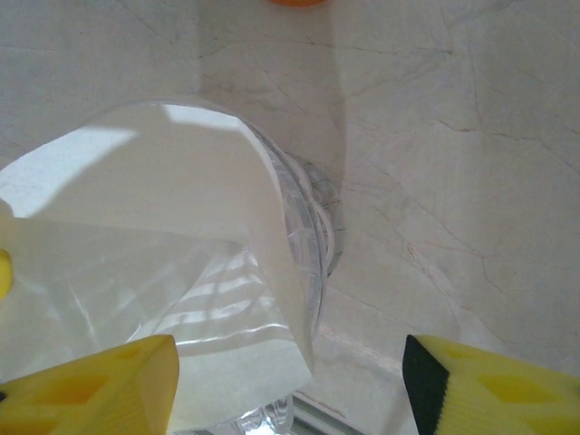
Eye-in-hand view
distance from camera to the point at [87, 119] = 308 millimeters.
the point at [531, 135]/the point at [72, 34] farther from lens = The point at [72, 34].
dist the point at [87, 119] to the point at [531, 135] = 347 millimeters.
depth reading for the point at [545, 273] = 242 millimeters.
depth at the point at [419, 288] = 261 millimeters.
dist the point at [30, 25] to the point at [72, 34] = 45 millimeters.
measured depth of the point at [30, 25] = 312 millimeters.
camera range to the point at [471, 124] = 243 millimeters.
